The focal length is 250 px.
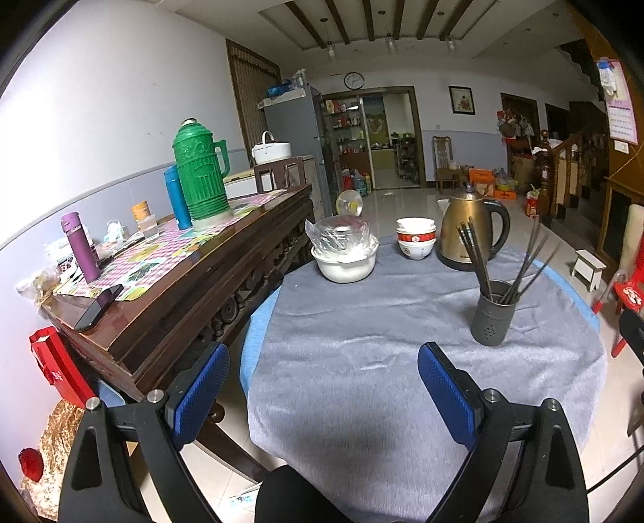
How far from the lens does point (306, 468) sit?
0.253 m

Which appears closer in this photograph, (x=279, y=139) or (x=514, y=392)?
(x=514, y=392)

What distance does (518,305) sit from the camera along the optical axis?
42.1 centimetres

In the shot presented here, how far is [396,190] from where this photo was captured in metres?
4.128

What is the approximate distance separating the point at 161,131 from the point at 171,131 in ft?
0.337

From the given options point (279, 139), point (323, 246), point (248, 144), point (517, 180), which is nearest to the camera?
point (323, 246)

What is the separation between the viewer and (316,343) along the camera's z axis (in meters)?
0.462

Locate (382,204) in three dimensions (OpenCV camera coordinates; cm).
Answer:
(91.1, -103.8, 343.7)

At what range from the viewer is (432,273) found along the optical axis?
600mm

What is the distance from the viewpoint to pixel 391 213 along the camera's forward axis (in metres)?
3.056

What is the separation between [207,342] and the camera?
435 millimetres

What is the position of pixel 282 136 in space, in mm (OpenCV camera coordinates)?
(-467, -1702, 2656)

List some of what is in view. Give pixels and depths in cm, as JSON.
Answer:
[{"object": "wooden sideboard", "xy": [173, 298], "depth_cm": 35.2}, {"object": "green thermos", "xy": [200, 173], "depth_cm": 56.1}]

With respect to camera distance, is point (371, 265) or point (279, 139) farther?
point (279, 139)

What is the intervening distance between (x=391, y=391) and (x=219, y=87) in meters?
2.652

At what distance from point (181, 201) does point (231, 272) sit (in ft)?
1.202

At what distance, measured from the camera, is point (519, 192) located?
3193mm

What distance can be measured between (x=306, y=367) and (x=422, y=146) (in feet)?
15.147
